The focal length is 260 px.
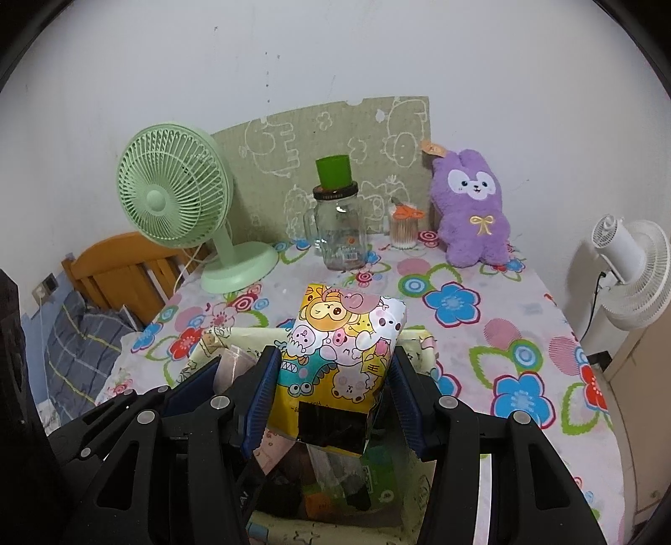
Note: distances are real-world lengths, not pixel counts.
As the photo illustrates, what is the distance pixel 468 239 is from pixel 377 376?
0.352 metres

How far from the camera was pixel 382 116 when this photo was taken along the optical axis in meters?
0.399

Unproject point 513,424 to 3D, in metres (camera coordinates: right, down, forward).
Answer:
(0.057, 0.044, 0.059)

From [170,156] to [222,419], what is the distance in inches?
13.69

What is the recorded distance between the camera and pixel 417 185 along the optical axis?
0.470 m

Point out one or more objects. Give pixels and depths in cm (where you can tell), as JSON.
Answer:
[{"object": "white fan", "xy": [629, 268]}, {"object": "green desk fan", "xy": [176, 201], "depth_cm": 30.4}, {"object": "colourful cartoon tissue pack", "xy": [342, 348], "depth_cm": 10.9}, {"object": "floral tablecloth", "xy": [503, 318], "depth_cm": 28.9}, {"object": "purple plush rabbit", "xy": [471, 207], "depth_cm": 36.1}, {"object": "box", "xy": [335, 481], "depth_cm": 14.5}]

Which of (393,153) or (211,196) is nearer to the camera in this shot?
(211,196)

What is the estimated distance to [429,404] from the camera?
7.6 cm

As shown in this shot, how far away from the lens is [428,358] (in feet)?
0.533

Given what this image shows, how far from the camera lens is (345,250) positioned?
412 mm

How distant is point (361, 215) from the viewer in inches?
15.81

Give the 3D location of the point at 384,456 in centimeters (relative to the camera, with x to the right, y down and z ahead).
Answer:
(4.0, 13.2, 16.7)

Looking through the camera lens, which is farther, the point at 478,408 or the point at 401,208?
the point at 401,208

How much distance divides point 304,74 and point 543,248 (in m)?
0.671

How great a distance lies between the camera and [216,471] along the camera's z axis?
47 mm

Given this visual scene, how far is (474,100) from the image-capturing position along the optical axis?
340mm

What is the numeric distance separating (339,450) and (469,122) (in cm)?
54.1

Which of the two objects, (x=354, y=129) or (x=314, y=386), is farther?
(x=354, y=129)
